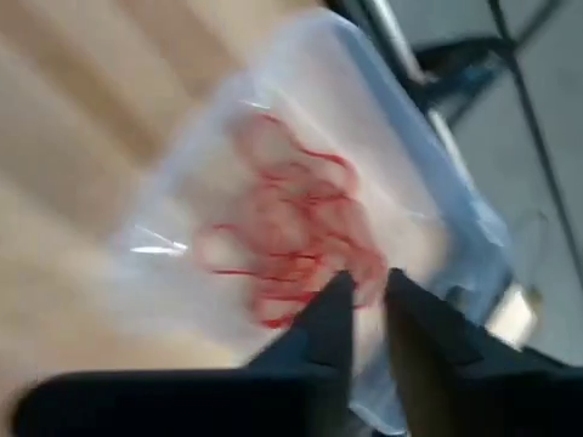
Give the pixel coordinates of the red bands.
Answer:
(294, 237)

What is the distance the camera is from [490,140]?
5.371 feet

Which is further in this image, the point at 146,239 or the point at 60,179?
the point at 146,239

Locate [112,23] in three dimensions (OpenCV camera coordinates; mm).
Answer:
(-79, -87, 185)

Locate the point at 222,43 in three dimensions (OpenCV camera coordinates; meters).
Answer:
(-0.035, -0.091, 0.209)

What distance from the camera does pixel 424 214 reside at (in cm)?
30.4

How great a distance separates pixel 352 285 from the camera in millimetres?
94

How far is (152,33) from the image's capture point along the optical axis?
19.3 cm

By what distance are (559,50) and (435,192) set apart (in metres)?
2.069

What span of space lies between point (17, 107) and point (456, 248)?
1.007 ft

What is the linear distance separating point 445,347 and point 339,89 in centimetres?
21.2

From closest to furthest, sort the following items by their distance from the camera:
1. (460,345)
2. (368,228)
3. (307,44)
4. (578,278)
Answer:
1. (460,345)
2. (307,44)
3. (368,228)
4. (578,278)

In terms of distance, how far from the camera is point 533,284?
80.70 inches

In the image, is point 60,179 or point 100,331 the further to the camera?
point 100,331

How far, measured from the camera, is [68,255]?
19.5 centimetres

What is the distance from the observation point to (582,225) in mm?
2217

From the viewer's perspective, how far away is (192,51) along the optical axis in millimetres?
203

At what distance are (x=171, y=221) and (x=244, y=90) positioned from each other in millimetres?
80
